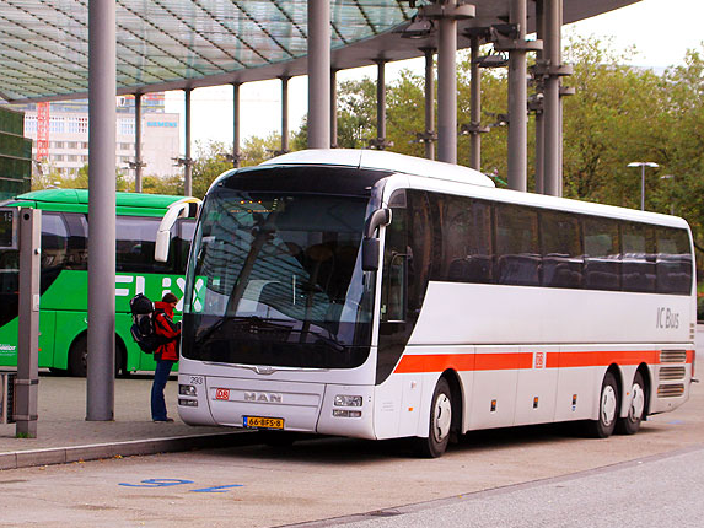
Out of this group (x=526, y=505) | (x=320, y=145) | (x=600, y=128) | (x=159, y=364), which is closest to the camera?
(x=526, y=505)

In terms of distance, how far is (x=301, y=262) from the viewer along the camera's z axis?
1567 centimetres

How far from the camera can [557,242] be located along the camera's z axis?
65.3 ft

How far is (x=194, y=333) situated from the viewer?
1608cm

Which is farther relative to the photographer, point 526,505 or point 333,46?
point 333,46

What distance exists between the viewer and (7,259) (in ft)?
88.6

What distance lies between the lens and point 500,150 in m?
71.8

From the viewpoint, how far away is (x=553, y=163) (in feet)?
122

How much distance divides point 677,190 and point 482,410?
199 feet

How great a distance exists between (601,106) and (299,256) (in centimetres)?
6282

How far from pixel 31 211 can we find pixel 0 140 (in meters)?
34.1

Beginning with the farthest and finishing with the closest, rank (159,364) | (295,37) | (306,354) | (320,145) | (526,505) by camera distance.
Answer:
(295,37), (320,145), (159,364), (306,354), (526,505)

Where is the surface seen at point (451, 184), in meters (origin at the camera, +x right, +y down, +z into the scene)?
(1.20, -0.95, 17.33)

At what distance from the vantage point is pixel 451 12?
2736cm

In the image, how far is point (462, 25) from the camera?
4954 cm

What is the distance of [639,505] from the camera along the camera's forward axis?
12.2 m

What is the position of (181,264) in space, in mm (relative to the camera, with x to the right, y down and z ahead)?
(-3151, 11, 26565)

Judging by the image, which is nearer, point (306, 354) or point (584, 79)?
point (306, 354)

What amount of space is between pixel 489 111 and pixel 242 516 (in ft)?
208

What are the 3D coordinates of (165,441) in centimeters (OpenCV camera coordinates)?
(-210, 200, 1625)

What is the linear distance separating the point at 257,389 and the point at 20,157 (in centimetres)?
3685

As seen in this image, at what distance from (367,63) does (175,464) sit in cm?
4751

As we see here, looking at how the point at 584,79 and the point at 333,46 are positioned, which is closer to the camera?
the point at 333,46
